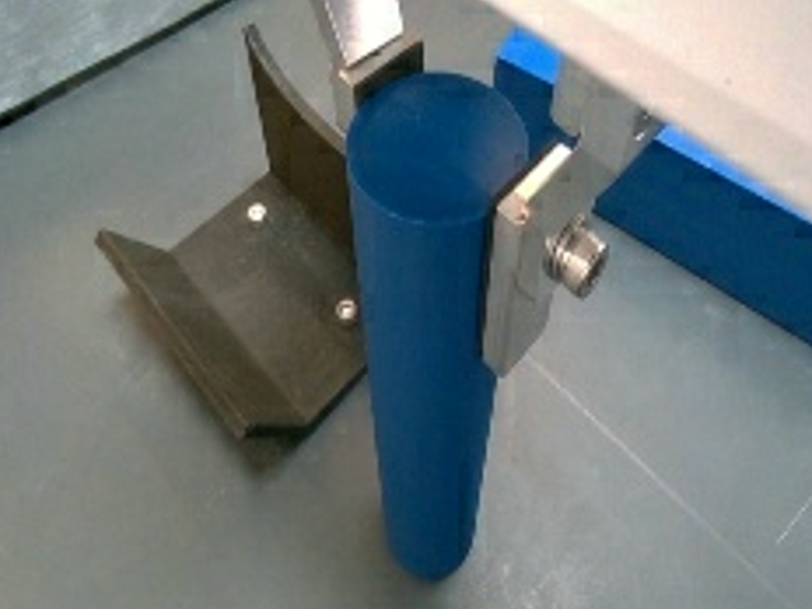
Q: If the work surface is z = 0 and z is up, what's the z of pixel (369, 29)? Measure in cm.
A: around 16 centimetres
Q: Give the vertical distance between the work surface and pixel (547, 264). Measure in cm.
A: around 14 centimetres
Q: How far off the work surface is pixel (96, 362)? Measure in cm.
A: around 0 centimetres
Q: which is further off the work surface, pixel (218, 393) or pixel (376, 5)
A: pixel (376, 5)
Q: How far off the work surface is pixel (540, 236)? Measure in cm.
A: around 15 centimetres
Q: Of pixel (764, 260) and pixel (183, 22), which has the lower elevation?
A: pixel (183, 22)
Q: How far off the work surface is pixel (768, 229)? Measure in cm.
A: around 4 centimetres
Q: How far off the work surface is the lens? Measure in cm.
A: around 23 centimetres
